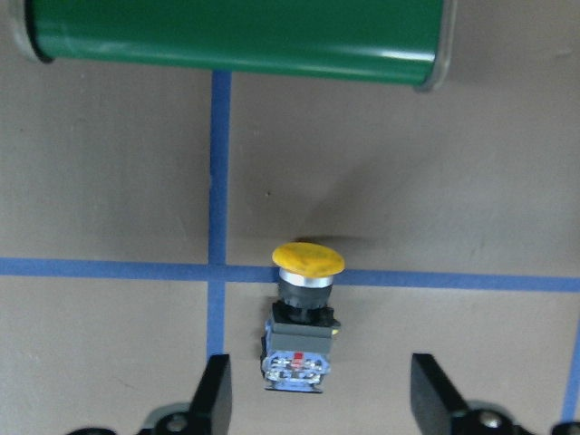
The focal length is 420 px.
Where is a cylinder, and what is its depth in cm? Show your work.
Position in the image: (395, 41)
Endpoints: (19, 44), (449, 44)
Span in the image = 449 - 19 = 430 px
True span ≈ 15.9 cm
Depth = focal length * true span / span in the image = 420 * 15.9 / 430 = 15.5 cm
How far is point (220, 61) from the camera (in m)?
0.158
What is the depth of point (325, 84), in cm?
22.5
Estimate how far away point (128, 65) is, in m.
0.213
